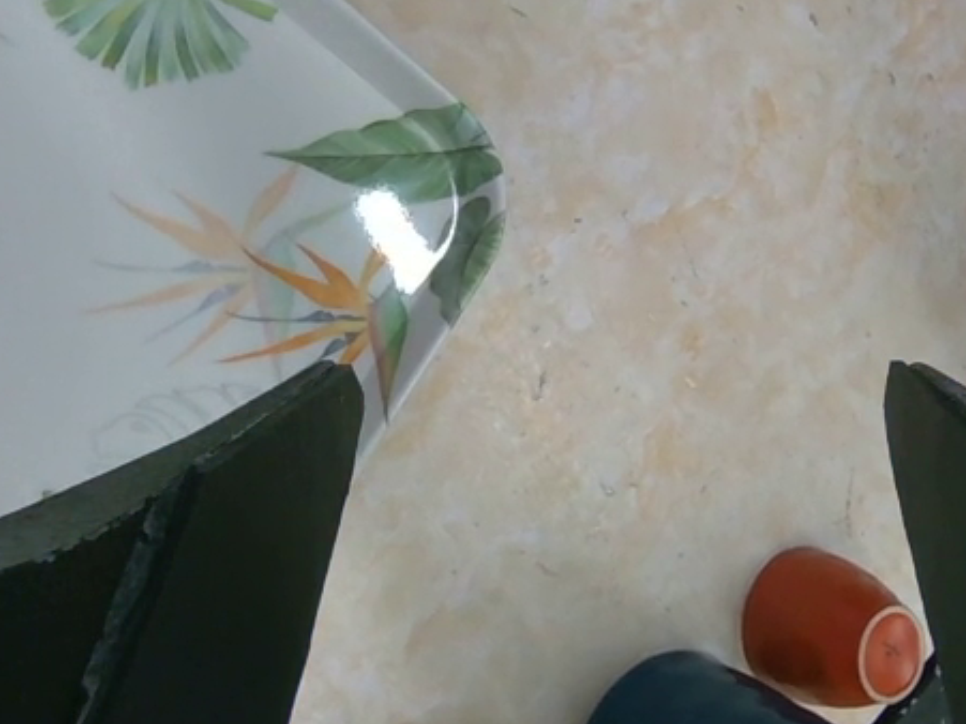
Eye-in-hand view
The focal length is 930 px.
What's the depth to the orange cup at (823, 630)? Approximately 14.6 inches.
